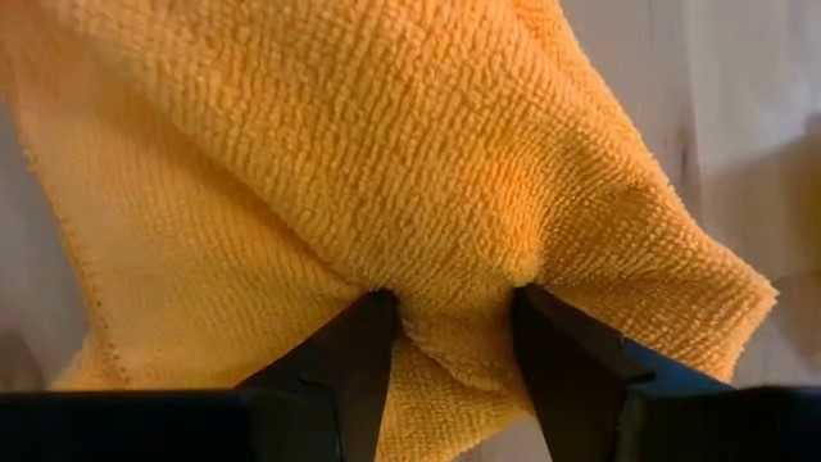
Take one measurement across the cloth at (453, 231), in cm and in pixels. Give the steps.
Physical span ~ 14.3 cm
Opposite edges: (62, 231), (703, 231)
Apparent span = 703 - 62 = 641 px
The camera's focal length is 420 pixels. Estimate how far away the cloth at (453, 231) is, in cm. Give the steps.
Distance = focal length * physical span / apparent span = 420 * 14.3 / 641 = 9.4 cm
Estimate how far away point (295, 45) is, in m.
0.076
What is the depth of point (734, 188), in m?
0.107
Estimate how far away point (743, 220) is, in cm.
10.9
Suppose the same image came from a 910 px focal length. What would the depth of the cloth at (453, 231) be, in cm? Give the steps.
Distance = focal length * physical span / apparent span = 910 * 14.3 / 641 = 20.3 cm
